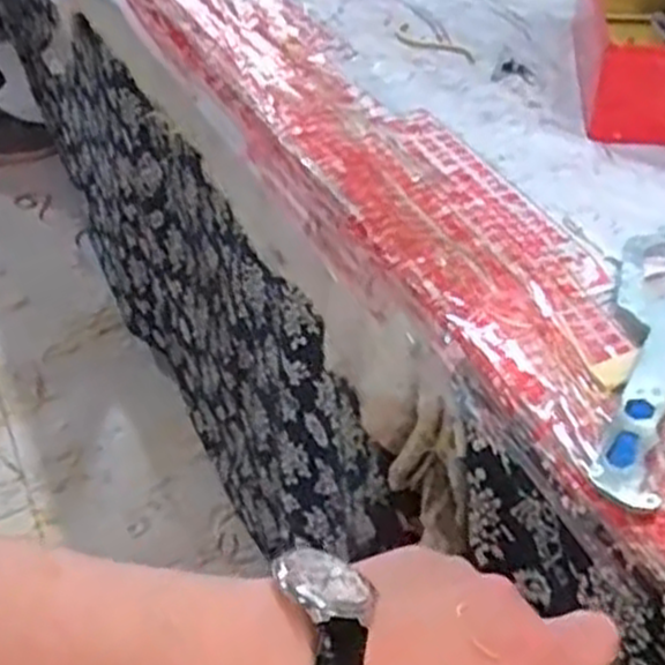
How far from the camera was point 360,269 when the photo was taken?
594 millimetres

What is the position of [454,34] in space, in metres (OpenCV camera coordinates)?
(0.113, -0.276, 0.840)

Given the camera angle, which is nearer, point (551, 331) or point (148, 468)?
point (551, 331)

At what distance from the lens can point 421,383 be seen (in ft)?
1.825

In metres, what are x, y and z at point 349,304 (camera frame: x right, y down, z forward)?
(0.011, -0.019, 0.620)

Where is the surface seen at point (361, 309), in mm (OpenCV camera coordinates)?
(20, -15, 606)

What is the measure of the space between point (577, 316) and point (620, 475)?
0.391ft

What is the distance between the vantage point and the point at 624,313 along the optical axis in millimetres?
529

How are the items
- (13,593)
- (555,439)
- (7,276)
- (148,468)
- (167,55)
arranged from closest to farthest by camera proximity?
(13,593)
(555,439)
(167,55)
(148,468)
(7,276)

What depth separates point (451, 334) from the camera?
52.2 centimetres

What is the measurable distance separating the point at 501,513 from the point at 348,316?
177 mm

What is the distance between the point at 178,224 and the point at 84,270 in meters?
0.581

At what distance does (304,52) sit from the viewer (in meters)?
0.800

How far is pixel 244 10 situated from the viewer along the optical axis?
87.8 cm

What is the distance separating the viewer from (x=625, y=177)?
64.5 centimetres

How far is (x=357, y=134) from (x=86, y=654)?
460 millimetres

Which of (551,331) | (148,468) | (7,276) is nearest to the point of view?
(551,331)

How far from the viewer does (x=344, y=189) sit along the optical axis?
2.048ft

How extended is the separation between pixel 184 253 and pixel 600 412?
0.736 m

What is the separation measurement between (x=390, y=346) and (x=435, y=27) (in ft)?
1.307

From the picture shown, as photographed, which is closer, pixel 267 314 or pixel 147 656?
pixel 147 656

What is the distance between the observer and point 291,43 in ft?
2.673
